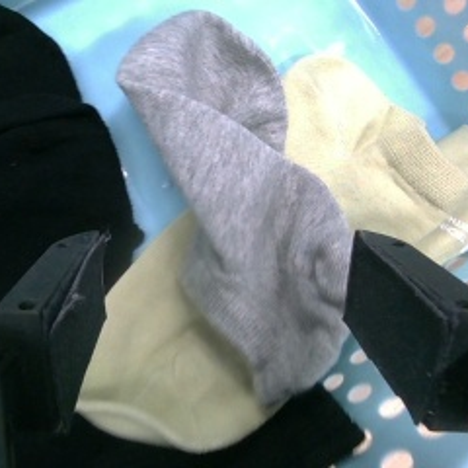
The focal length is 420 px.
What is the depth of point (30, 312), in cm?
6.7
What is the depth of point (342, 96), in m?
0.188
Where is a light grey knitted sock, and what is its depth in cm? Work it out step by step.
Position in the image: (266, 262)
Edges: (159, 26), (321, 374)
Apparent span = sqrt((321 - 159)^2 + (374 - 26)^2) = 384 px
Actual span: about 12.6 cm
Distance = focal length * actual span / apparent span = 420 * 12.6 / 384 = 13.8 cm
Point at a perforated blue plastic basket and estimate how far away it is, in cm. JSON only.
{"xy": [445, 53], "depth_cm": 18.9}
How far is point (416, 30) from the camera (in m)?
0.194
